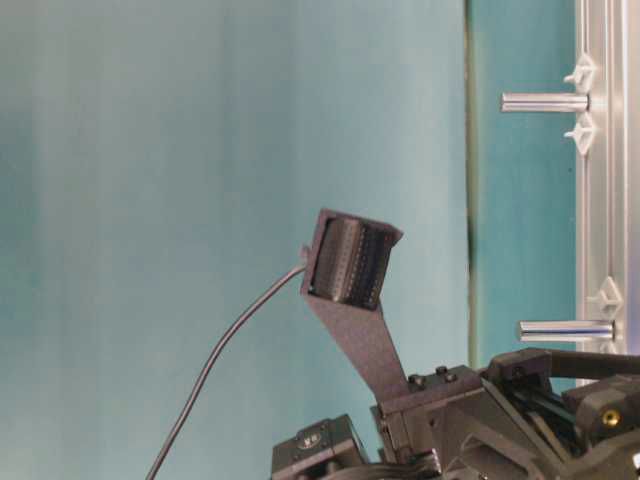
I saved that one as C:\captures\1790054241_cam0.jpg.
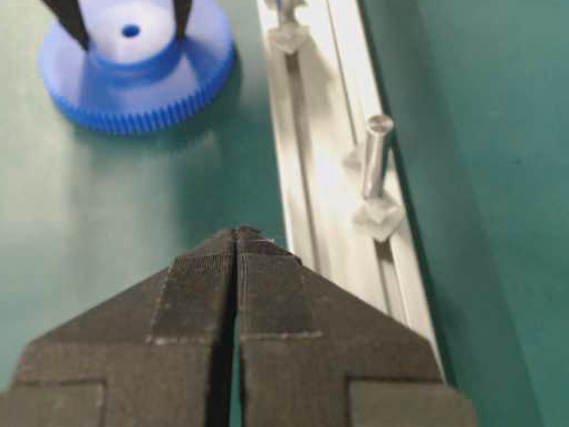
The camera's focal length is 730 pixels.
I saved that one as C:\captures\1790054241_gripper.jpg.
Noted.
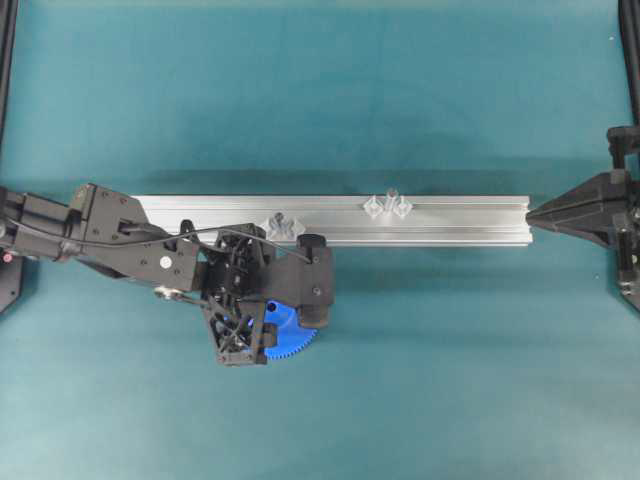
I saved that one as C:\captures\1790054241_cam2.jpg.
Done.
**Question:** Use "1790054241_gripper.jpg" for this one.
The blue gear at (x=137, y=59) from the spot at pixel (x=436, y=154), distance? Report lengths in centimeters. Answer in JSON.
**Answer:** {"value_cm": 17.3}

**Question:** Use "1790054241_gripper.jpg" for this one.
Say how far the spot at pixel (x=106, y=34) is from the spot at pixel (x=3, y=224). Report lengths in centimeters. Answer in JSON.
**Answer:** {"value_cm": 12.3}

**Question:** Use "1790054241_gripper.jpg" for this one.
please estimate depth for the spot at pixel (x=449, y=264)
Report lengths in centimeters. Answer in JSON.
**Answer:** {"value_cm": 36.2}

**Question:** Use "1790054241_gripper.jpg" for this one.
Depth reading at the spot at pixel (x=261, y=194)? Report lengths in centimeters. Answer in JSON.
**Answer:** {"value_cm": 38.8}

